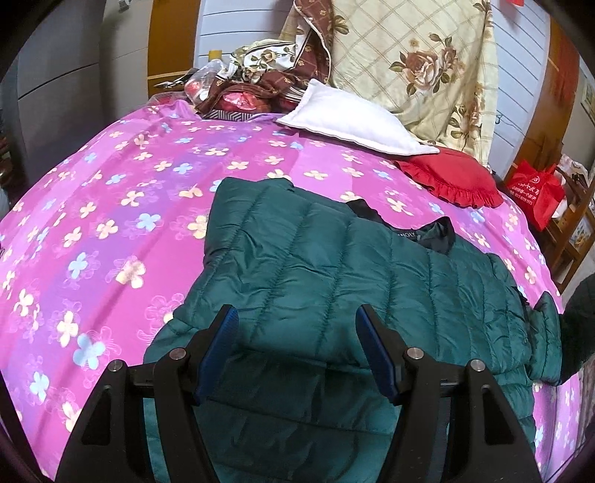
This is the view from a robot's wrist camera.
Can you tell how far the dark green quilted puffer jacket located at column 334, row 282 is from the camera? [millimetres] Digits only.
187
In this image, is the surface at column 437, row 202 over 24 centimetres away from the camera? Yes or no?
Yes
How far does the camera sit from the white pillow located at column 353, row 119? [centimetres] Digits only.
53.1
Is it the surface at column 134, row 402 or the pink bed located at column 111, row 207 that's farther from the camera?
pink bed located at column 111, row 207
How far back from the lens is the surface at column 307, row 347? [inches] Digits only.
5.9
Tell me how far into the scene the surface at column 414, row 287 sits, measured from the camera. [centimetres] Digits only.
19.3
